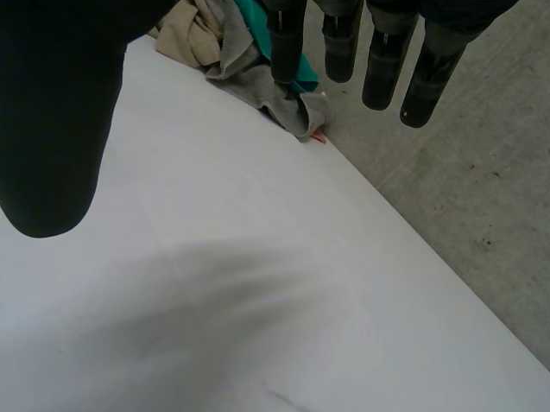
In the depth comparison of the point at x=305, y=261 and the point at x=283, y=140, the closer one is the point at x=305, y=261.
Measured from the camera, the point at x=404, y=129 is 26.6 in away.
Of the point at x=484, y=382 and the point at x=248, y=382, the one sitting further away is the point at x=484, y=382.
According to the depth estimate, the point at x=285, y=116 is 24.8 in from the camera.
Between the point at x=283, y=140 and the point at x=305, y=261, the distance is 11.2 in.
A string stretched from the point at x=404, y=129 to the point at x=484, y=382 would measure 18.1 in.
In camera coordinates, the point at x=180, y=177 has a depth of 12.6 in.
